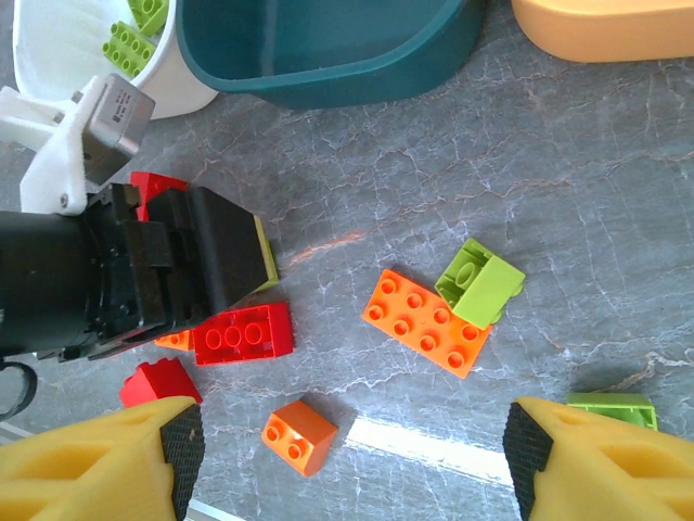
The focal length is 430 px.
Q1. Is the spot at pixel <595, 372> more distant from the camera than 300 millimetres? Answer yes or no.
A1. no

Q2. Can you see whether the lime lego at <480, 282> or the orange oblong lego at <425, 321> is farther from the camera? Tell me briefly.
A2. The orange oblong lego lies farther out.

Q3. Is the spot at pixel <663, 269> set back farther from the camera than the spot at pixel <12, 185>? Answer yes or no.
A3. no

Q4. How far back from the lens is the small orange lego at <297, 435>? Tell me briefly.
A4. Estimated at 230 millimetres.

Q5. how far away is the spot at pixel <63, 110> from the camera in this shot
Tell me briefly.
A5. Depth: 200 millimetres.

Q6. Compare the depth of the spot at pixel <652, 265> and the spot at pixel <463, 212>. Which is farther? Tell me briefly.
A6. The spot at pixel <463, 212> is deeper.

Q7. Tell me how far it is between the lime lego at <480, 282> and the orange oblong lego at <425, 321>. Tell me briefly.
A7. Around 45 millimetres, point to point.

